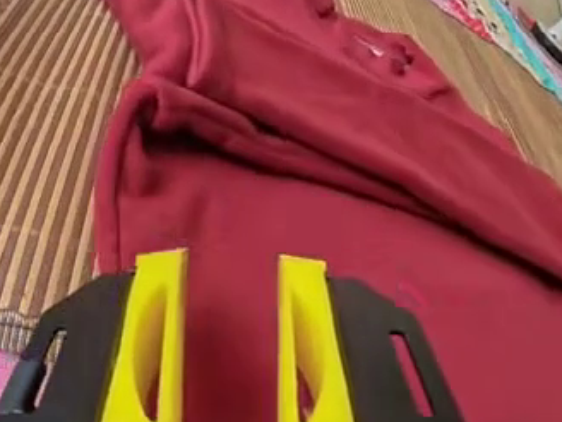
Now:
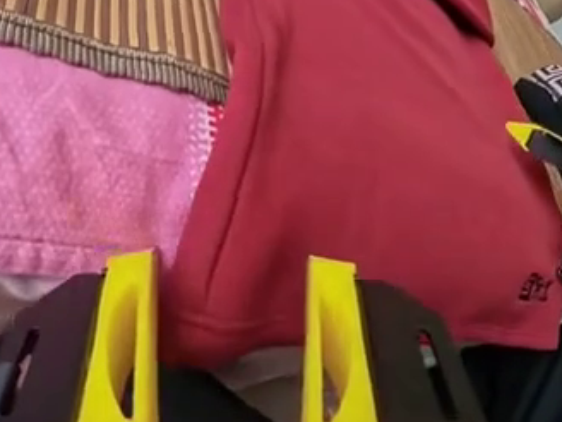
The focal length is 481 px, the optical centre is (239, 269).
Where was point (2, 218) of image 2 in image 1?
out of view
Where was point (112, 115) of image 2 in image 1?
out of view
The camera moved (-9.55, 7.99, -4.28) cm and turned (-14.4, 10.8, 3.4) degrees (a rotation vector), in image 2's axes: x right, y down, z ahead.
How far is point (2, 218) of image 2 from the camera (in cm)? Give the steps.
Match in image 1: out of view, so can't triangulate
Depth ≈ 16.5 cm
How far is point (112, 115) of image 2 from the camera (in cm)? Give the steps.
Match in image 1: out of view, so can't triangulate
Depth ≈ 19.2 cm
